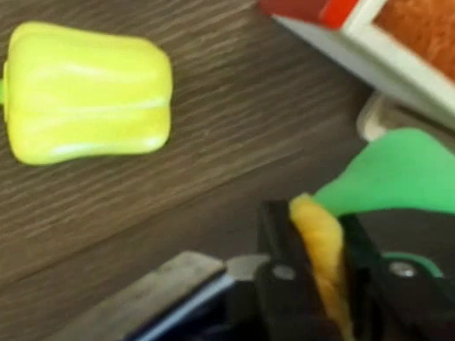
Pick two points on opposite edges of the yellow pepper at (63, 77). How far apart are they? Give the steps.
Actual size ≈ 4.7 cm
Edges: (57, 24), (73, 159)
Size in the image = √((73 - 57)² + (159 - 24)²) = 136 px
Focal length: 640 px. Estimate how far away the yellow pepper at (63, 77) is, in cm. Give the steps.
Depth = focal length × actual size / size in the image = 640 × 4.7 / 136 = 22.1 cm
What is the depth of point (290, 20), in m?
0.234
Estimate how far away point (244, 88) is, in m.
0.269
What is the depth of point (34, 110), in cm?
22.2
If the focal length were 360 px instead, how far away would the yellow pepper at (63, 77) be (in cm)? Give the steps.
Depth = focal length × actual size / size in the image = 360 × 4.7 / 136 = 12.4 cm
